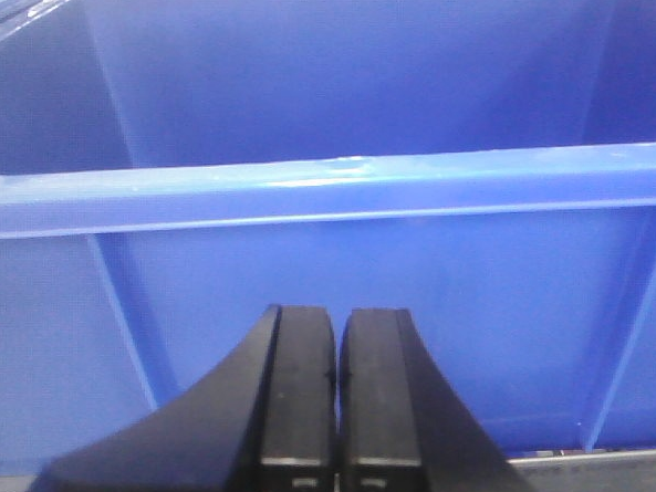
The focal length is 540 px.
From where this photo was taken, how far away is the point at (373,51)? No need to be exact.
About 0.46 metres
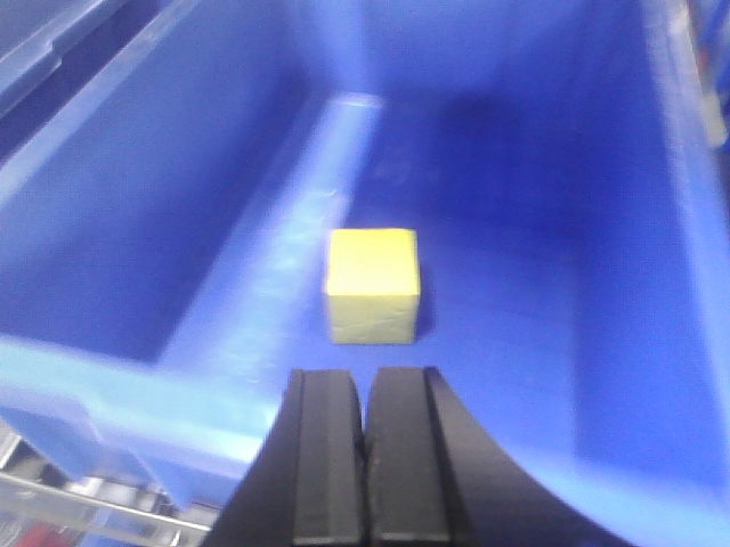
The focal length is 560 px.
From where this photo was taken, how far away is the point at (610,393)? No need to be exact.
About 0.32 metres
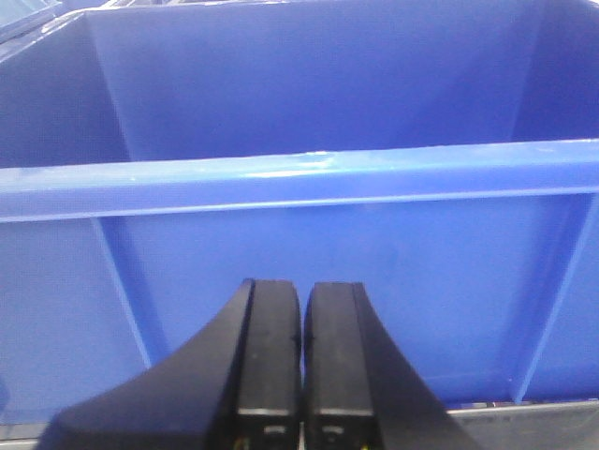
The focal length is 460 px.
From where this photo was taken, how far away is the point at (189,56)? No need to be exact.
About 0.45 metres
